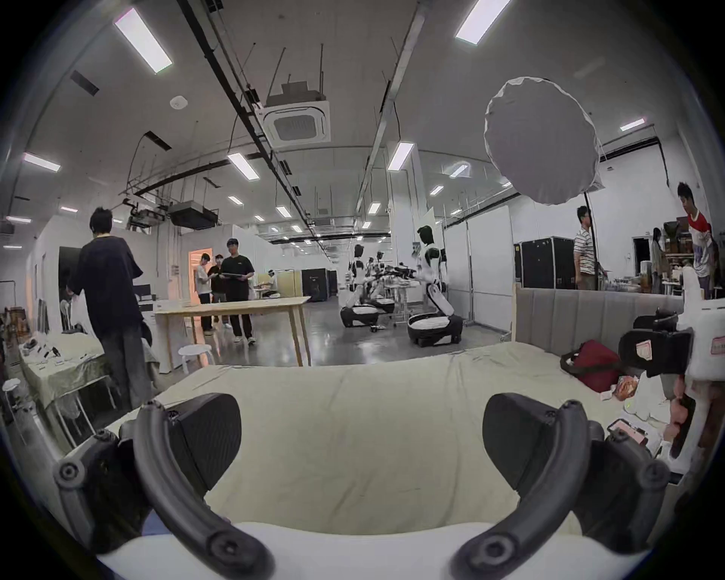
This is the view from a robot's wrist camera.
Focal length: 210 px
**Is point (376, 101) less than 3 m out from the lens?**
No.

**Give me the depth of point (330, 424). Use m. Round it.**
0.6

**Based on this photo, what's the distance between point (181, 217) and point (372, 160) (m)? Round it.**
6.0

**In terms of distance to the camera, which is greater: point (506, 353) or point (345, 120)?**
point (345, 120)

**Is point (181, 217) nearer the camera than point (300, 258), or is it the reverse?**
point (181, 217)

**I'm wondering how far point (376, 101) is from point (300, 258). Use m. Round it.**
5.8

